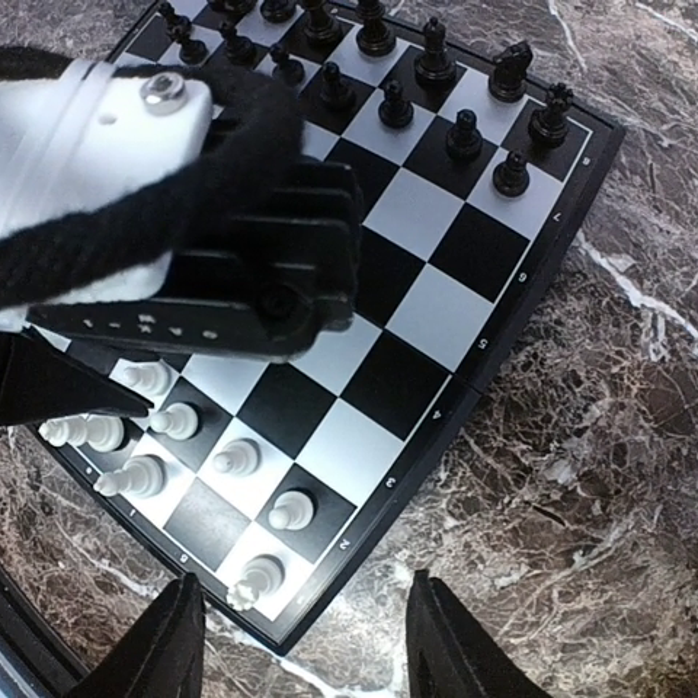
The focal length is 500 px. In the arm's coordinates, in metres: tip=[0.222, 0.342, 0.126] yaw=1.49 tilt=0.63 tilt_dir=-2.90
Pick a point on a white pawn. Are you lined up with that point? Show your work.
White pawn: at (293, 512)
Going straight down, the gripper lands at: (361, 516)
Offset right in the picture ≈ -0.025 m
Offset up in the picture ≈ 0.002 m
Picture right, in the arm's axes = (cos(yaw), sin(yaw)) = (cos(1.49), sin(1.49)) = (0.081, 0.997)
Picture up, in the arm's axes = (-sin(yaw), cos(yaw)) = (-0.997, 0.081)
Move = offset right × picture right + offset up × picture up = -0.025 × (0.081, 0.997) + 0.002 × (-0.997, 0.081) = (-0.004, -0.025) m
Target = tip + move = (0.222, 0.342) + (-0.004, -0.025) = (0.218, 0.317) m
Distance to move = √((-0.004)² + (-0.025)²) = 0.025 m
Lined up (within 0.02 m)? 0.025 ≥ 0.02, so no
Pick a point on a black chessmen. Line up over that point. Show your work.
Black chessmen: at (509, 76)
Going straight down, the gripper lands at: (361, 516)
Offset right in the picture ≈ 0.073 m
Offset up in the picture ≈ 0.179 m
Picture right, in the arm's axes = (cos(yaw), sin(yaw)) = (cos(1.49), sin(1.49)) = (0.081, 0.997)
Picture up, in the arm's axes = (-sin(yaw), cos(yaw)) = (-0.997, 0.081)
Move = offset right × picture right + offset up × picture up = 0.073 × (0.081, 0.997) + 0.179 × (-0.997, 0.081) = (-0.173, 0.087) m
Target = tip + move = (0.222, 0.342) + (-0.173, 0.087) = (0.049, 0.429) m
Distance to move = √((-0.173)² + 0.087²) = 0.194 m
Already lined up (within 0.02 m)? 0.194 ≥ 0.02, so no
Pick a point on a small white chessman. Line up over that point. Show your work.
Small white chessman: at (261, 580)
Going straight down, the gripper lands at: (361, 516)
Offset right in the picture ≈ -0.039 m
Offset up in the picture ≈ -0.027 m
Picture right, in the arm's axes = (cos(yaw), sin(yaw)) = (cos(1.49), sin(1.49)) = (0.081, 0.997)
Picture up, in the arm's axes = (-sin(yaw), cos(yaw)) = (-0.997, 0.081)
Move = offset right × picture right + offset up × picture up = -0.039 × (0.081, 0.997) + (-0.027) × (-0.997, 0.081) = (0.024, -0.041) m
Target = tip + move = (0.222, 0.342) + (0.024, -0.041) = (0.246, 0.301) m
Distance to move = √(0.024² + (-0.041)²) = 0.048 m
Already lined up (within 0.02 m)? 0.048 ≥ 0.02, so no
